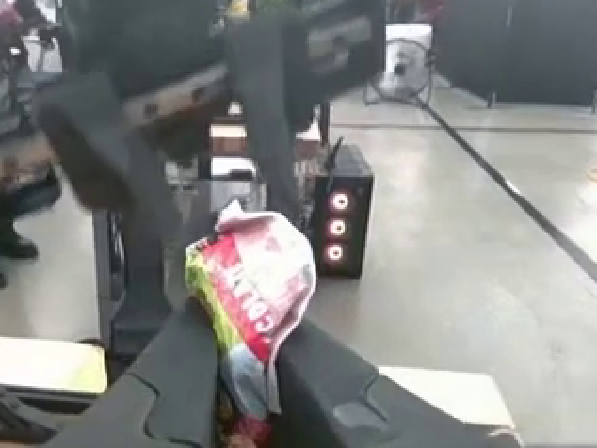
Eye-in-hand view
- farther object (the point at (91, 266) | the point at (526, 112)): point at (526, 112)
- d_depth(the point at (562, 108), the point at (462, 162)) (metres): 1.24
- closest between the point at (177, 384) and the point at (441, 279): point at (177, 384)
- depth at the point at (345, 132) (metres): 4.99
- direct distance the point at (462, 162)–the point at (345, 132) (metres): 0.98
